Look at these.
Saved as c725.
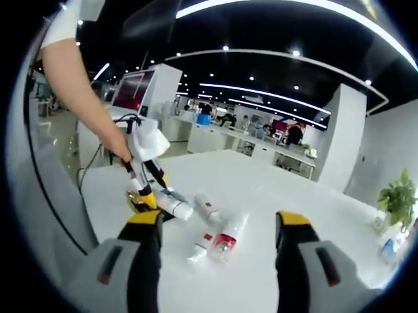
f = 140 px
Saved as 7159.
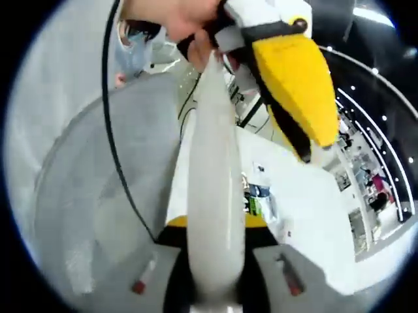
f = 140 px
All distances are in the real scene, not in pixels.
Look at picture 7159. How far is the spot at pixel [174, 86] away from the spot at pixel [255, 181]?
12.3 inches or so.
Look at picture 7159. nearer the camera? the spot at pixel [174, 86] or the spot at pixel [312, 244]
Should be the spot at pixel [174, 86].
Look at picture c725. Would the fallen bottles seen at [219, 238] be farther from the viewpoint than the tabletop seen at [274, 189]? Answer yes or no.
No
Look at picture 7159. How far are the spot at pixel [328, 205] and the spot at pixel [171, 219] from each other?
It's about 29.1 inches.
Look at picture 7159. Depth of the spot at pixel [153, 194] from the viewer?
Around 9.7 inches.
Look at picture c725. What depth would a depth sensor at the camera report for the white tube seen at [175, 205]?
About 11.6 inches.
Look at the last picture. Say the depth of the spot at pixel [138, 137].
That's 8.3 inches.
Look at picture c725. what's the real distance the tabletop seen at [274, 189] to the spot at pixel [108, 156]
Around 77.2 inches.
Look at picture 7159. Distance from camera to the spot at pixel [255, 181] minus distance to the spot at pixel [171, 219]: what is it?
Around 6.1 inches deeper.
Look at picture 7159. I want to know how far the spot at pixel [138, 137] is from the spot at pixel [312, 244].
I get 22.5 inches.
